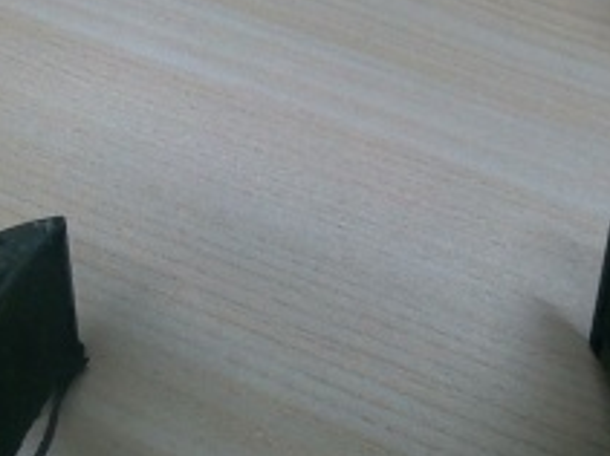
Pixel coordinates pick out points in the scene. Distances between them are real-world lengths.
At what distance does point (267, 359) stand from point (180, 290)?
0.74 inches

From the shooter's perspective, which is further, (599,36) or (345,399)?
(599,36)

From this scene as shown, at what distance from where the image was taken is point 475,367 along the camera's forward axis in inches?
3.99

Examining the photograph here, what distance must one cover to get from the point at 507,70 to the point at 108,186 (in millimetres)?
83

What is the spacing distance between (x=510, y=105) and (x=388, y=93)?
0.024 m

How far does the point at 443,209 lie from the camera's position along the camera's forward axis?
0.374ft

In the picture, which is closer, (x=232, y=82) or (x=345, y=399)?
(x=345, y=399)

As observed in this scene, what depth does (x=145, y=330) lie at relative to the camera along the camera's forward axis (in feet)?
0.333

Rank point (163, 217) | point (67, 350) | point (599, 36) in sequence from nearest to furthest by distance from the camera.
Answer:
point (67, 350) < point (163, 217) < point (599, 36)

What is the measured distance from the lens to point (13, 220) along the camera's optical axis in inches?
4.31

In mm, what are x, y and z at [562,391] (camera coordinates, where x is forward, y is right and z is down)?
(100, 40, 25)

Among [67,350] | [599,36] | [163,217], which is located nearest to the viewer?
[67,350]

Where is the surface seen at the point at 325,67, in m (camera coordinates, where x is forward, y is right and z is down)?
(0.128, 0.004, -0.033)

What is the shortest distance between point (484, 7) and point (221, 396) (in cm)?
9.9

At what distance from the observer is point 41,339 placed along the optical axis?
76 mm

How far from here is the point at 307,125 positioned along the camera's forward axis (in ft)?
0.398

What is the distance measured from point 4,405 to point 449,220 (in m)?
0.077

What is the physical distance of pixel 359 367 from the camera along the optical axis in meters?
0.100

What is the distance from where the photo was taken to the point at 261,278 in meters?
0.107

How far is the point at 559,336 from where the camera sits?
10.4cm

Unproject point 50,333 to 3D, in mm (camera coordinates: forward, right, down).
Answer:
(78, -32, 13)

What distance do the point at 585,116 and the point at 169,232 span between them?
3.28 inches
